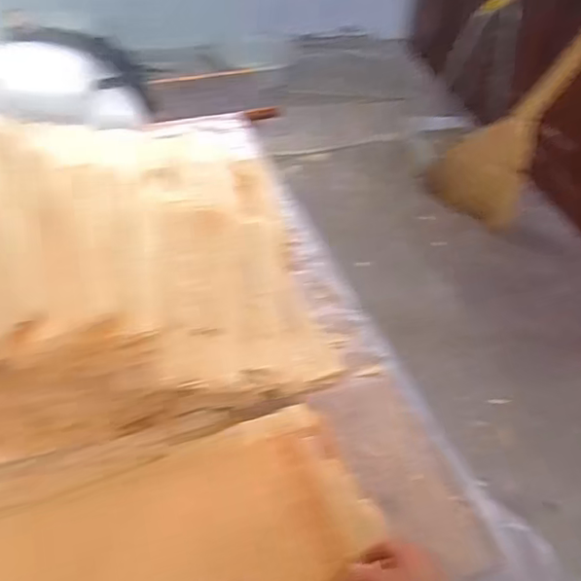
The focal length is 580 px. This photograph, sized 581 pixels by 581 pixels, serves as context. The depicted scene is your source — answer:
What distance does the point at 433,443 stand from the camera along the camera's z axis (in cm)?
72.7

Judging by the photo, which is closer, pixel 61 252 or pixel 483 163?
pixel 61 252

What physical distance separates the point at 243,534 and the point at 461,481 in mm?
268

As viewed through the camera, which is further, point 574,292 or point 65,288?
point 574,292

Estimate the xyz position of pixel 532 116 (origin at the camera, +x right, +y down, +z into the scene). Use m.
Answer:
(0.708, -0.506, 1.688)

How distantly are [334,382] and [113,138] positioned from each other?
574 millimetres

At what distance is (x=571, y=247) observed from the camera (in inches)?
68.18

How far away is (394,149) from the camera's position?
7.271 feet

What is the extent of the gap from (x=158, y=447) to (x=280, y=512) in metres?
0.158

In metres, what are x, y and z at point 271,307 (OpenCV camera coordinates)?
(-0.025, 0.023, 0.779)

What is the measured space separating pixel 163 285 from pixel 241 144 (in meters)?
0.550

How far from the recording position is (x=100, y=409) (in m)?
0.664

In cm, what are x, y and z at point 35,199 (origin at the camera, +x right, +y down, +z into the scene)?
(-27.0, -9.5, 63.3)

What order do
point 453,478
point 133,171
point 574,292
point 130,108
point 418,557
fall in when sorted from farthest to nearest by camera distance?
point 130,108
point 574,292
point 133,171
point 453,478
point 418,557

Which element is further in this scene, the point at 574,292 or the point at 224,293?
the point at 574,292

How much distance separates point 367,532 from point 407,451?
5.77 inches

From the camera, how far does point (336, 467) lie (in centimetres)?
67.4

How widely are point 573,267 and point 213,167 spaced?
4.002 feet

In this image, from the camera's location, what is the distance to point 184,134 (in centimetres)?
113.3

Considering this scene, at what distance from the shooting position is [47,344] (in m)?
0.566

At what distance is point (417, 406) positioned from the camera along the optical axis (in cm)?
76.8

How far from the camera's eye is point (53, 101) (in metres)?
1.919

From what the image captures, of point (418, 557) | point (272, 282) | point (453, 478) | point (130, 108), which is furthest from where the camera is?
point (130, 108)
